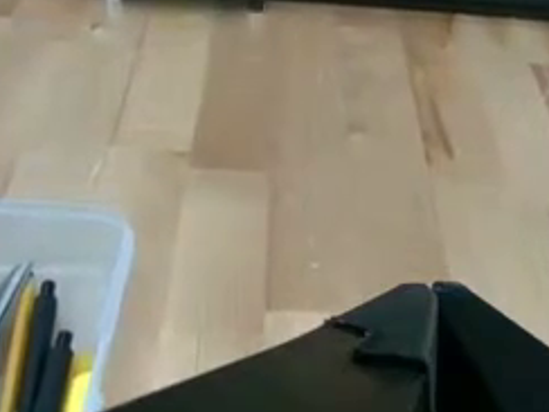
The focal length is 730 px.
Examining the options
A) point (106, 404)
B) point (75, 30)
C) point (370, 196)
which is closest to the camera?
point (106, 404)

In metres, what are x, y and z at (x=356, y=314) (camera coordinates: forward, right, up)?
(0.091, 0.010, -0.013)

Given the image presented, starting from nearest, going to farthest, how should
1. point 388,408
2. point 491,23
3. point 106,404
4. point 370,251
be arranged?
point 388,408, point 106,404, point 370,251, point 491,23

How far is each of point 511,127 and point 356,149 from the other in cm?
10.9

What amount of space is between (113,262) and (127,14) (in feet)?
0.828

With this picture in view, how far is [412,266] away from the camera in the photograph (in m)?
0.373

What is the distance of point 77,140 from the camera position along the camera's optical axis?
1.419 ft

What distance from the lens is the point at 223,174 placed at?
41.7cm

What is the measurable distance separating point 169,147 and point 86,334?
137 millimetres

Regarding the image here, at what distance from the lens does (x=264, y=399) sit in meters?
0.064

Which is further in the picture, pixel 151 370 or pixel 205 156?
pixel 205 156

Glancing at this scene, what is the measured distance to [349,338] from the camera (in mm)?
82

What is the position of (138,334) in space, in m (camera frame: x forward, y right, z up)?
(0.337, -0.060, -0.058)

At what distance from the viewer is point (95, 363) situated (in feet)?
0.969

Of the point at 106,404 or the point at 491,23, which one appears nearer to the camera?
the point at 106,404

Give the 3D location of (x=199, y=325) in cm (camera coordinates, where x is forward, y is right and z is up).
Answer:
(34.2, -3.4, -5.5)

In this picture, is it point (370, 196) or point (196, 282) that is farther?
point (370, 196)

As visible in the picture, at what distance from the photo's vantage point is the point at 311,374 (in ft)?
0.236

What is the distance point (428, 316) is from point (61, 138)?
0.375m

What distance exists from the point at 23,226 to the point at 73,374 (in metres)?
0.075

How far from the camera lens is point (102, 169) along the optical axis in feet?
1.364

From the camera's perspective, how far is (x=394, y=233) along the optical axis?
15.37 inches

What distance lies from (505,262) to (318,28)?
244mm
